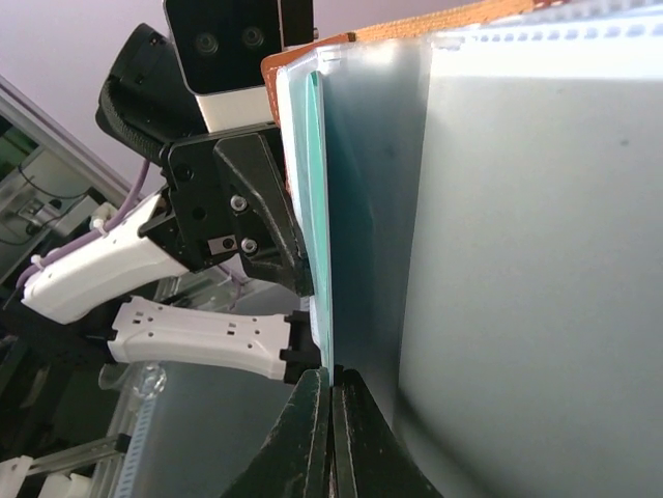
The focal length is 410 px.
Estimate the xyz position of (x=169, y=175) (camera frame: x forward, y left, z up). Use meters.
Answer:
(0.187, 0.073, 0.032)

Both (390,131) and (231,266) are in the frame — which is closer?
(390,131)

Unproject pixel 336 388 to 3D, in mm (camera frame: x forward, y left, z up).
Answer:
(82, -2, -29)

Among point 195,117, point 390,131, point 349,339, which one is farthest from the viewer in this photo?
point 195,117

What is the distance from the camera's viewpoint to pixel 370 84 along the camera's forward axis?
8.1cm

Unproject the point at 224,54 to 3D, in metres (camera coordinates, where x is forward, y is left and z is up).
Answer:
(0.160, 0.041, 0.076)

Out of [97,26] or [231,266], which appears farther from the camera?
[231,266]

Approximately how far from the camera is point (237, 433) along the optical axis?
624mm

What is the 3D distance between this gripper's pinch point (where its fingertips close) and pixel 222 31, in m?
0.136

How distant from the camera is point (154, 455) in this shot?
0.692 m

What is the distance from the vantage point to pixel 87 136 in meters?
0.634

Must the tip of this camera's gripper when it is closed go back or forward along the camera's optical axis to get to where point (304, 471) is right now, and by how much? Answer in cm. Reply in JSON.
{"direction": "back", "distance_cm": 4.0}

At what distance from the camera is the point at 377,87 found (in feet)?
0.264

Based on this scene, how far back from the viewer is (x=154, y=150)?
256 millimetres

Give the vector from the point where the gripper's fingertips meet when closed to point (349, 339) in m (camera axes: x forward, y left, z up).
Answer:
(0.010, -0.005, 0.010)

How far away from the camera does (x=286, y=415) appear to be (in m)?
0.070

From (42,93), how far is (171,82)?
49.9 cm

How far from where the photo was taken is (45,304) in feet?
1.246

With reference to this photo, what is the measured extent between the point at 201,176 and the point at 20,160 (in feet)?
2.501

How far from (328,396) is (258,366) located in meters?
0.401

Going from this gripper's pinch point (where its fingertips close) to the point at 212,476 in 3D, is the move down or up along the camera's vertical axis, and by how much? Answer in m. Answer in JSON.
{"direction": "down", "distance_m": 0.308}

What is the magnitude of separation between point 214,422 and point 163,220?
1.571 feet

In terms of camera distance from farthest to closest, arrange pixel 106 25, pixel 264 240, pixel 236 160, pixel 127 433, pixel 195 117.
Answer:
pixel 127 433, pixel 106 25, pixel 195 117, pixel 264 240, pixel 236 160

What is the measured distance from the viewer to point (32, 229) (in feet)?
2.547

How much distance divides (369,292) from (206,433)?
66.5 centimetres

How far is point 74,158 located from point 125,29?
0.224 metres

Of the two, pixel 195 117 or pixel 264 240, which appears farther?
pixel 195 117
